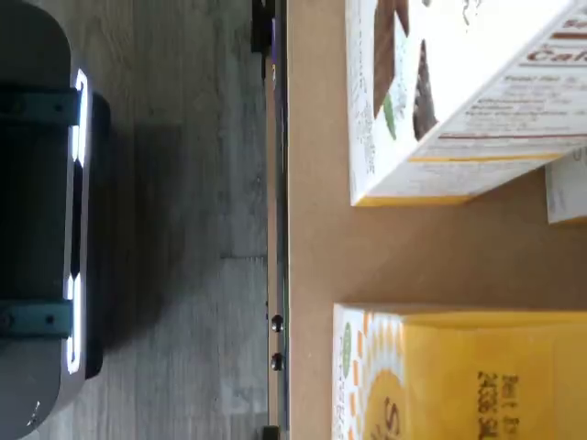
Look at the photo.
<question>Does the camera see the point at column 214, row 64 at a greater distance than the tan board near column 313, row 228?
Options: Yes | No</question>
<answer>Yes</answer>
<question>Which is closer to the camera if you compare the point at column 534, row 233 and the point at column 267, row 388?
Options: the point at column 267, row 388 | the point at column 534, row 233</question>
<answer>the point at column 534, row 233</answer>
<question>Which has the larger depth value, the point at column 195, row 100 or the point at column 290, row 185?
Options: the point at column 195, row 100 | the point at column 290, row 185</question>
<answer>the point at column 195, row 100</answer>
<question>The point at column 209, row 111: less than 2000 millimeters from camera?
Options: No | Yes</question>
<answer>Yes</answer>
